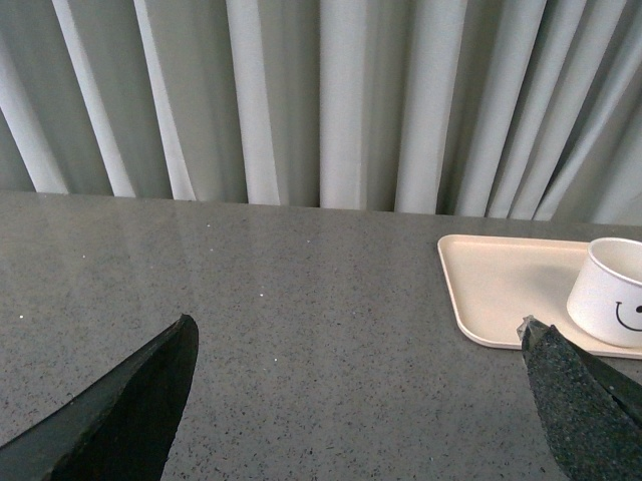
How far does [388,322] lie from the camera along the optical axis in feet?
1.476

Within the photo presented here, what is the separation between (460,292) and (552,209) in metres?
0.288

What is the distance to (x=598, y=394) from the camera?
0.074 m

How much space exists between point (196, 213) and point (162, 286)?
0.697 ft

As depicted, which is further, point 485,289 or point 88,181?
point 88,181

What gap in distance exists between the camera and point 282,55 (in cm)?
57.5

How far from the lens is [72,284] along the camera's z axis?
0.511 meters

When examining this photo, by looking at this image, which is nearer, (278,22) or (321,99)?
(278,22)

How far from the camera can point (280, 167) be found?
0.669m

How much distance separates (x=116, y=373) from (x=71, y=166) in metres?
0.810

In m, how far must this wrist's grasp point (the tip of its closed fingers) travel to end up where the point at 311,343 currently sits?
0.330

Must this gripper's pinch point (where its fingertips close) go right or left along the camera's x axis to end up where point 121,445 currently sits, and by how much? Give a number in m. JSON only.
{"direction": "left", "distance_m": 0.043}

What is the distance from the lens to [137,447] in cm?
7.4

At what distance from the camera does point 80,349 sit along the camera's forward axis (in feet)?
1.351

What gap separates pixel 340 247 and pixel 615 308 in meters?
0.336

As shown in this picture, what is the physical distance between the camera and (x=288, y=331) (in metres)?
0.436

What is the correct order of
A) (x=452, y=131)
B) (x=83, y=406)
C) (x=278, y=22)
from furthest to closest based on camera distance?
(x=452, y=131) > (x=278, y=22) > (x=83, y=406)

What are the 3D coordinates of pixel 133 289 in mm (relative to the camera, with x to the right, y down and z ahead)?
(-235, 54, 503)

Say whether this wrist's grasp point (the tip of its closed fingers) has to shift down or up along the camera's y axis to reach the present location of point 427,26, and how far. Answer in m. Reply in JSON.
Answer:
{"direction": "up", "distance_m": 0.314}

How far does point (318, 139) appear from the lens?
2.209ft

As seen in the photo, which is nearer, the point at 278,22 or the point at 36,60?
the point at 278,22

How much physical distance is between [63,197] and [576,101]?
865mm

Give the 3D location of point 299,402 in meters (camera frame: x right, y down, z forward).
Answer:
(-0.019, 0.140, 0.358)

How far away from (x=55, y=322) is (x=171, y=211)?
29.1 cm

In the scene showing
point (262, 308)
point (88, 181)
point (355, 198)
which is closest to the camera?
point (262, 308)

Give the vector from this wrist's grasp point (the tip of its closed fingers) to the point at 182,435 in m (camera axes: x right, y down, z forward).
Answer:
(-0.123, 0.135, 0.226)

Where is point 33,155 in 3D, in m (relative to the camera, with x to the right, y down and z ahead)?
(-0.509, -0.161, 0.704)
